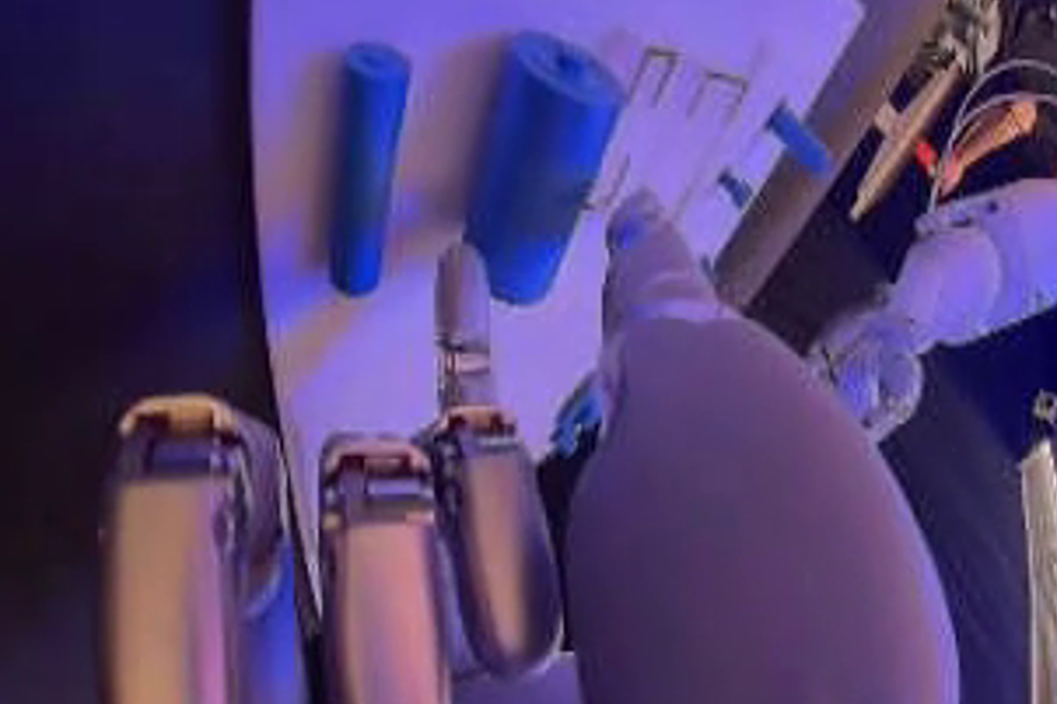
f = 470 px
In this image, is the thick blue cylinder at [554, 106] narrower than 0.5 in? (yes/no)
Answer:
No
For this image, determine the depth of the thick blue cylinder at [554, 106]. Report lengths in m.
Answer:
About 0.105 m
